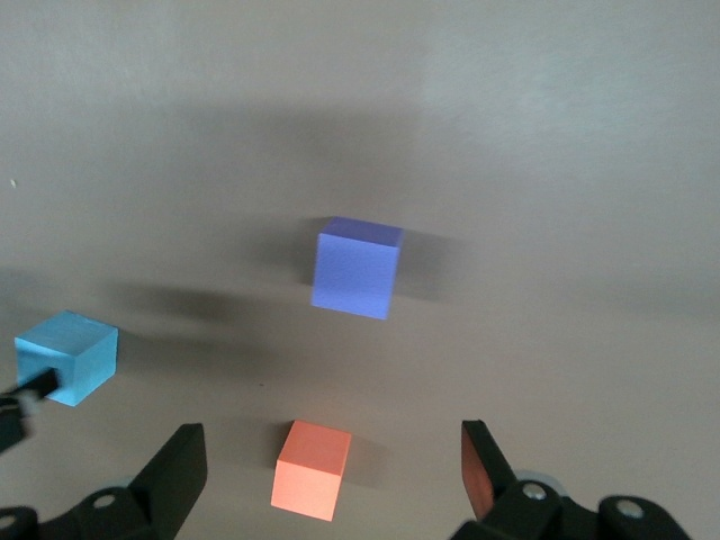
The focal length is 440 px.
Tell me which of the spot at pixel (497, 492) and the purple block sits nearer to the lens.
spot at pixel (497, 492)

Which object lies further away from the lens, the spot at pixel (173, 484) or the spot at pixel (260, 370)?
spot at pixel (260, 370)

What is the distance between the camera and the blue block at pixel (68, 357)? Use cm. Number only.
39.2

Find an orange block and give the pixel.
(312, 470)

